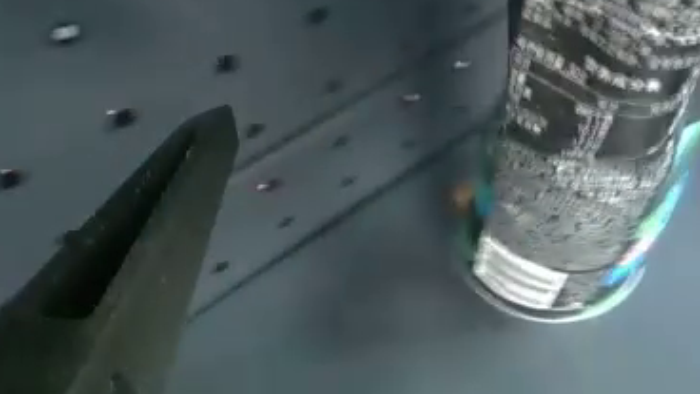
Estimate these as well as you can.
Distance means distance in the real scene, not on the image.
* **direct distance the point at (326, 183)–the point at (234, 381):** 7 centimeters
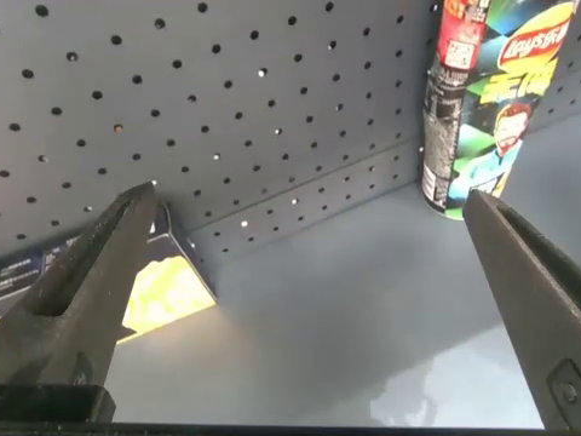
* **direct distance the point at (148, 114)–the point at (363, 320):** 22 centimeters
